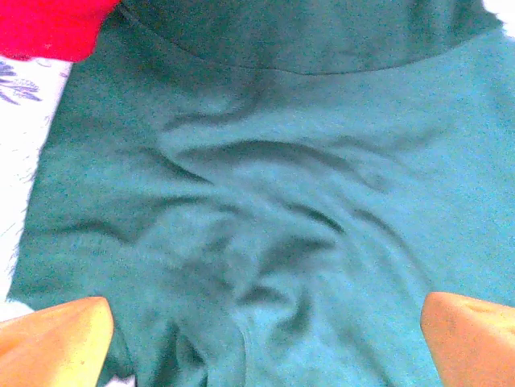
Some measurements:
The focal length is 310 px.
In the gripper frame, what is the left/right and up/down move toward the green cloth at 267,173 in cm? Just the number. Count left and down as positive. -> -0.2, -0.2
From the wrist cam's point of view, where is the red tee at 42,28 relative to the gripper's aim, horizontally and vertically in cm? Just the number. Count left and down as positive. -> 7.2, -7.6
I need the approach-axis distance from the fingertips to the green cloth at 267,173. (in cm) Just the number. -> 10.1
Suppose you drive the end effector forward by 2 centimeters. Would you still come up short of the red tee at 42,28? -> yes
